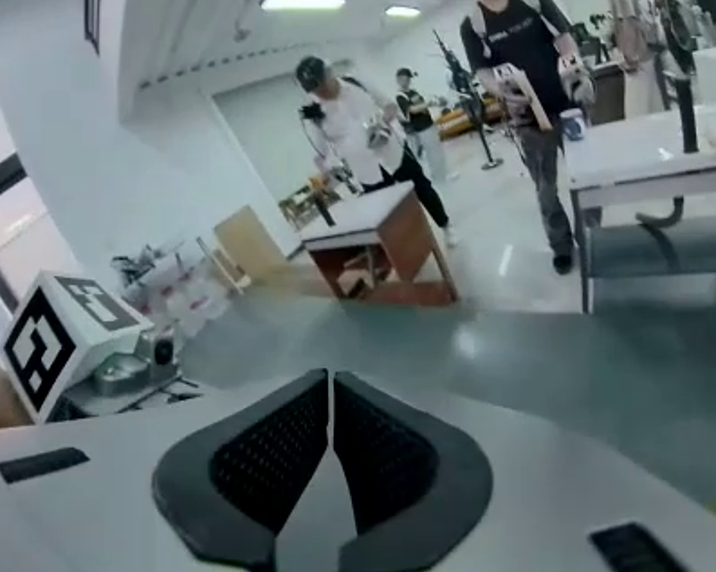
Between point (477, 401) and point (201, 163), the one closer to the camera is point (477, 401).
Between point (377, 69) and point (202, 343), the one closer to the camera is point (202, 343).
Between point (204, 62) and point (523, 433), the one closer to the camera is point (523, 433).
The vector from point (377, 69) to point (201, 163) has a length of 4.5 metres.
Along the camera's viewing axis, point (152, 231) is 2.5 metres out.
